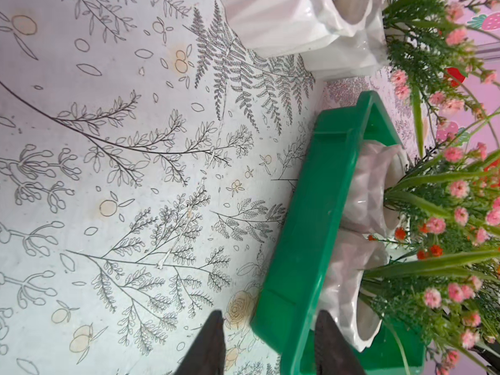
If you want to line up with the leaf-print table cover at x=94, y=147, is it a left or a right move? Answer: left
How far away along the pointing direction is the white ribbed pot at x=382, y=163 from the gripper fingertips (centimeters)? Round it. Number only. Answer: 17
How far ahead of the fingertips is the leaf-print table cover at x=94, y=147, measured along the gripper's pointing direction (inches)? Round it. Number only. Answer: 3
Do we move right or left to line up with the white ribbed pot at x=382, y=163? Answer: right
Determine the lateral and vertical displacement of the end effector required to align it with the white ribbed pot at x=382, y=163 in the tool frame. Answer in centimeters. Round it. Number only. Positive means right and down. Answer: [10, 3]
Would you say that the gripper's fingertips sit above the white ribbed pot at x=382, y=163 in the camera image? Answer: no
